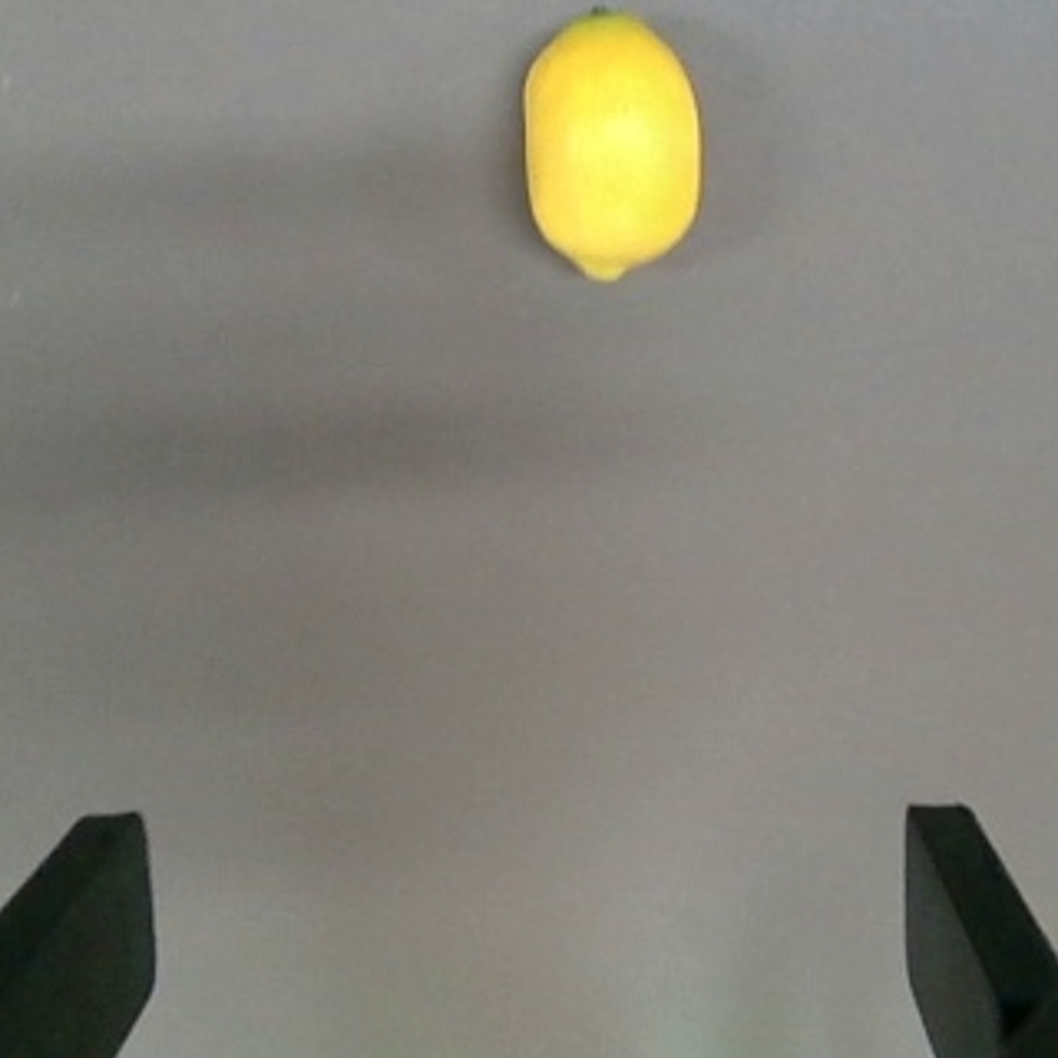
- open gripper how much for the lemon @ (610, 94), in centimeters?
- 5.8 cm.
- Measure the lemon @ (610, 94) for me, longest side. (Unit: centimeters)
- 8.9 cm.
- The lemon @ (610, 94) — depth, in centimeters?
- 41.7 cm.
